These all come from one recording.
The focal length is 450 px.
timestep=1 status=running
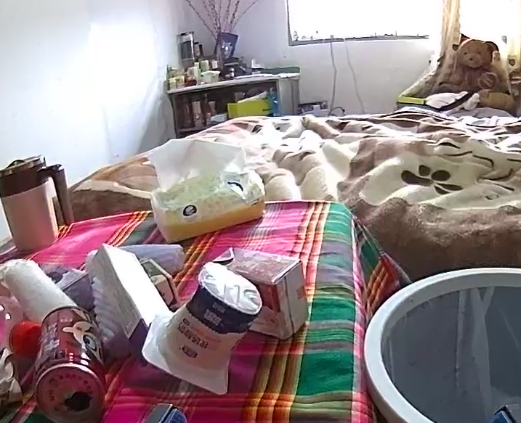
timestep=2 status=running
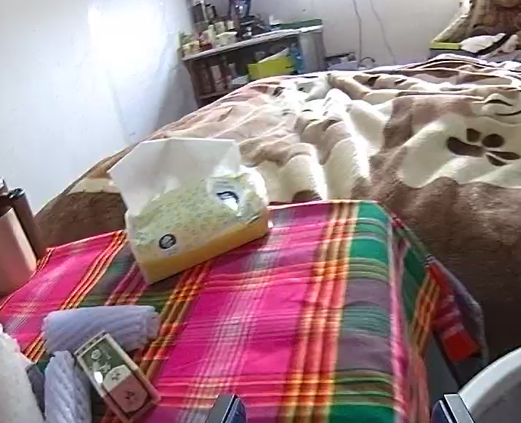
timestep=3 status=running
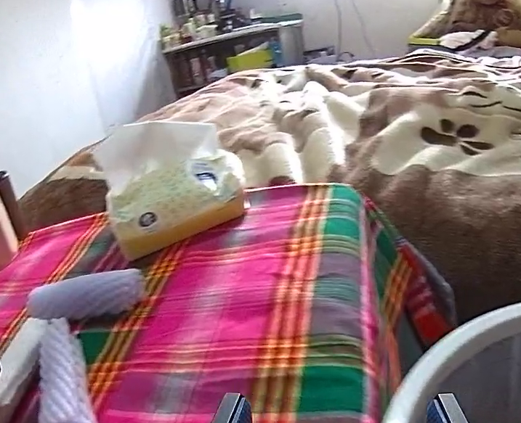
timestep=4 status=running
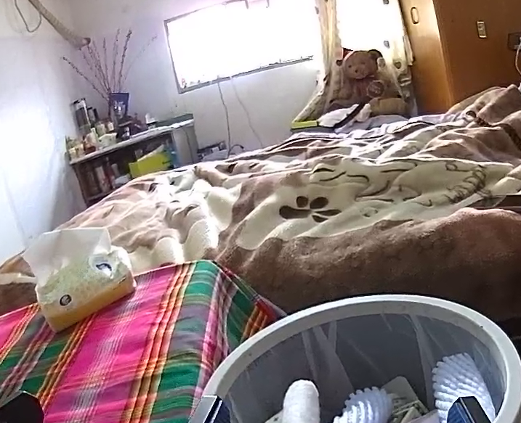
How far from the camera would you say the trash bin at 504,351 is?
Its depth is about 0.27 meters.
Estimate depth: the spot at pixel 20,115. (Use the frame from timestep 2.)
Roughly 1.50 meters.
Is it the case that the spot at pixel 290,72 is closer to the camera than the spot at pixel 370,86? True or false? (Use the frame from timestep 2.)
False.
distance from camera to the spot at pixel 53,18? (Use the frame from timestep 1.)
1.72 meters.
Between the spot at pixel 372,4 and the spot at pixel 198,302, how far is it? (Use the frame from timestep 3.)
Approximately 2.58 meters.
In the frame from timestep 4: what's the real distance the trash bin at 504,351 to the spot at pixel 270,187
0.79 meters
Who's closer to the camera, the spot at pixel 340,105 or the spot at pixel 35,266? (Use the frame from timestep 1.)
The spot at pixel 35,266 is closer to the camera.
